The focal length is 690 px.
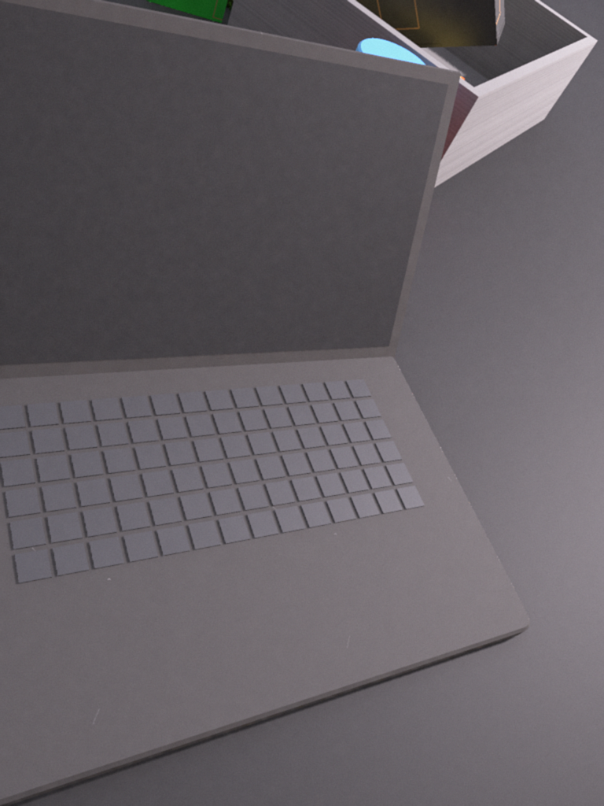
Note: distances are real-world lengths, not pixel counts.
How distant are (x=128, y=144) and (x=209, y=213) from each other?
0.211ft

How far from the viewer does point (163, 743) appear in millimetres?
332

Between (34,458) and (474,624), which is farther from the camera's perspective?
(474,624)

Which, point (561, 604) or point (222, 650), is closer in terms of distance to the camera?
point (222, 650)

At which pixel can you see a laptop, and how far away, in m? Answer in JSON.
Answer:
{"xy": [213, 387], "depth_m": 0.475}

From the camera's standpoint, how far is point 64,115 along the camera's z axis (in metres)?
0.370

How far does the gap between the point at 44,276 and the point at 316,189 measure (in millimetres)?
184

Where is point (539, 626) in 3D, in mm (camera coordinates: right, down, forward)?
(162, 152, 467)

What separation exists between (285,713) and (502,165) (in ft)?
2.420

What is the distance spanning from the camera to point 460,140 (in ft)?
2.383

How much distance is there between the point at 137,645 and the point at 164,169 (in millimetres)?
268

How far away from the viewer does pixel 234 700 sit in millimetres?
356

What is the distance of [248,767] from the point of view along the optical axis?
0.350m

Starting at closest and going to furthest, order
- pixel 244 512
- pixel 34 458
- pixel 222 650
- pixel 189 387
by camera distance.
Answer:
1. pixel 222 650
2. pixel 34 458
3. pixel 244 512
4. pixel 189 387

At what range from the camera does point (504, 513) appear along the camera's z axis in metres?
0.518

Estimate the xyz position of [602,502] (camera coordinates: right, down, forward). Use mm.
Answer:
(246, 82, 564)

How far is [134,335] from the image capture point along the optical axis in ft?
1.466

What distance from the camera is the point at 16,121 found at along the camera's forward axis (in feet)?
1.184
